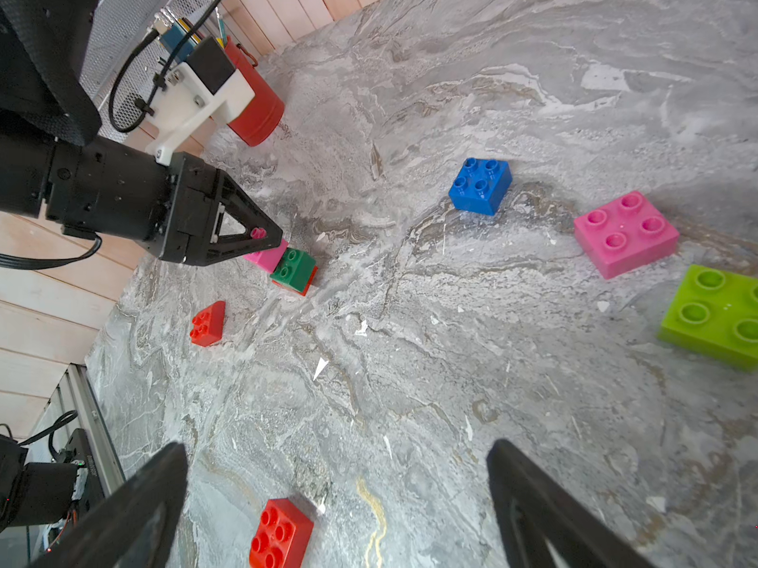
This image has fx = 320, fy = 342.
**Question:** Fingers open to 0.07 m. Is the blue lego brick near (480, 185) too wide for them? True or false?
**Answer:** false

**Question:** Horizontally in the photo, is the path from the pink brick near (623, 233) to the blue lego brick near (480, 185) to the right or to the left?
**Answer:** left

